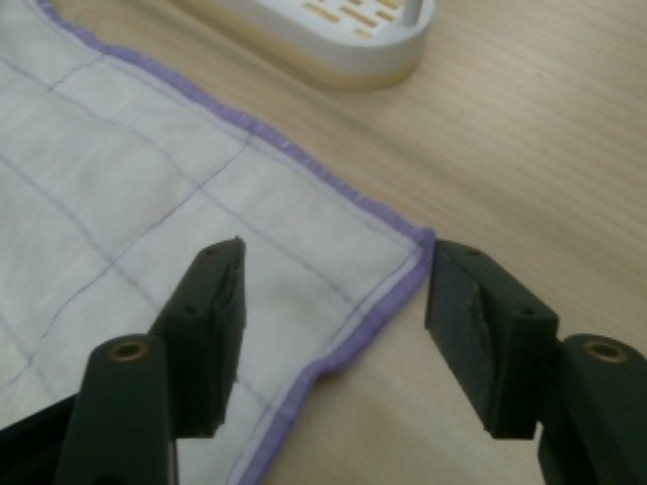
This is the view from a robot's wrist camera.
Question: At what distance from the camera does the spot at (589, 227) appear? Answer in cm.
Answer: It's 18.2 centimeters away.

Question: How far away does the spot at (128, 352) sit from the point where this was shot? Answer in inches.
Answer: About 2.5 inches from the camera.

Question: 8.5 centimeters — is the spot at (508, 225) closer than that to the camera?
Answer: No.

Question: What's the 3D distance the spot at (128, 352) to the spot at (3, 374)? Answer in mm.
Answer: The distance is about 119 millimeters.

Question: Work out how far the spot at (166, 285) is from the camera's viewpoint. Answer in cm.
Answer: 16.3 centimeters, roughly.

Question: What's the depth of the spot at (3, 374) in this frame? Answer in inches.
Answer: Close to 5.7 inches.

